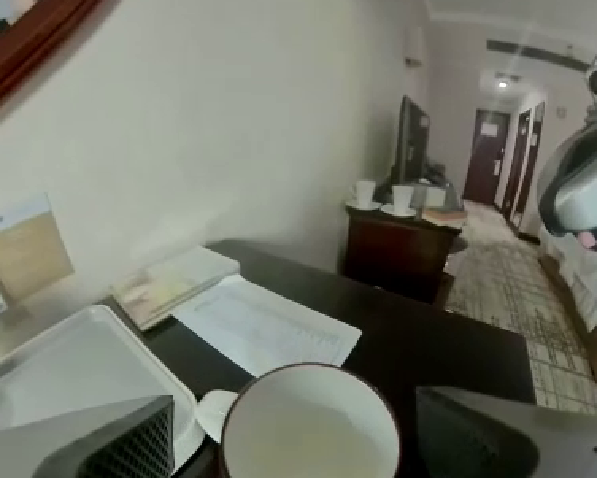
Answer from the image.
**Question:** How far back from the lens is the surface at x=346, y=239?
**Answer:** 113.2 cm.

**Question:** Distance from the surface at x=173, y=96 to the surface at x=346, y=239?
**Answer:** 92.1 cm.

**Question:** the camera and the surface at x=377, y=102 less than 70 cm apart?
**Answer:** No.

